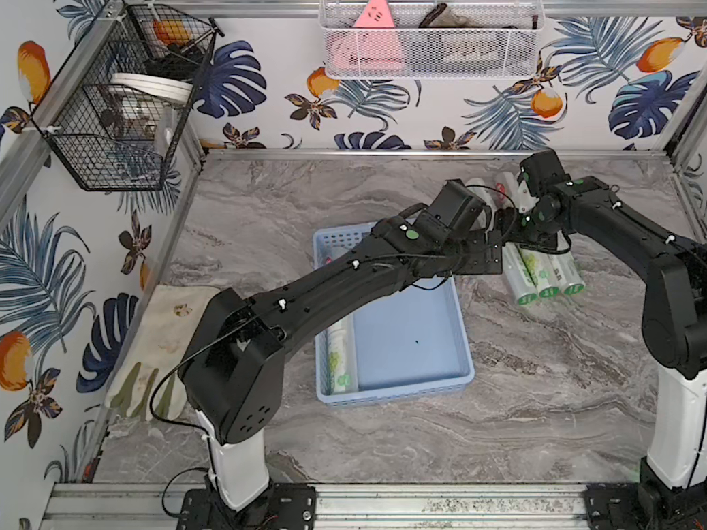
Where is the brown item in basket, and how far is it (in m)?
(441, 17), 0.923 m
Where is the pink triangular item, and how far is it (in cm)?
(369, 48), 88.7 cm
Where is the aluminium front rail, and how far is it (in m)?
(353, 516), 0.771 m
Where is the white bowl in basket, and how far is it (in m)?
(150, 90), 0.802 m
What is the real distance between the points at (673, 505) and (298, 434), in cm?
55.6
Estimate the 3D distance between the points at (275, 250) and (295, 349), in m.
0.591
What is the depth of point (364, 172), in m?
1.205
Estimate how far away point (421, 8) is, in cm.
93.1
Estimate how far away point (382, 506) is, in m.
0.783
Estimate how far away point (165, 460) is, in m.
0.810
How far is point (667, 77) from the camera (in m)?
1.111
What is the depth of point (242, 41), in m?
1.052
